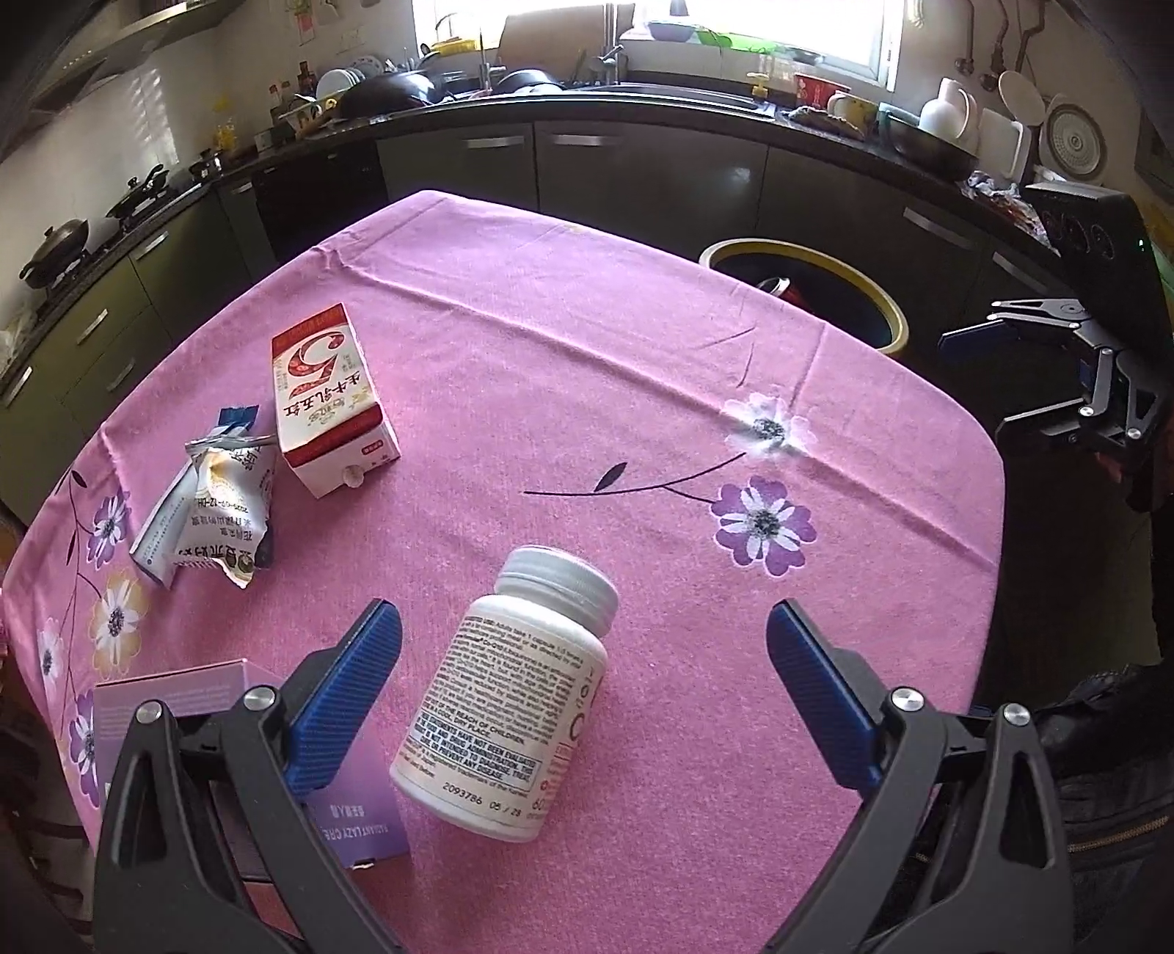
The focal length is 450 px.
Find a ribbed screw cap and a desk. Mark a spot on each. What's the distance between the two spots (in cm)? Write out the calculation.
Ribbed screw cap: at (559, 588), depth ~ 12.4 cm
Desk: at (661, 353), depth ~ 24.8 cm
Difference across the image ~ 11.5 cm
Depth difference = 24.8 - 12.4 = 12.4 cm
Distance = sqrt(difference across the image**2 + depth difference**2) = sqrt(11.5**2 + 12.4**2) = 16.9 cm
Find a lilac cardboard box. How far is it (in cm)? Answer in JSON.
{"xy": [221, 687], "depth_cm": 7.1}
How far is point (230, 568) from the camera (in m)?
0.150
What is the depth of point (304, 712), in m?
0.064
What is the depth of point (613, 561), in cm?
17.3
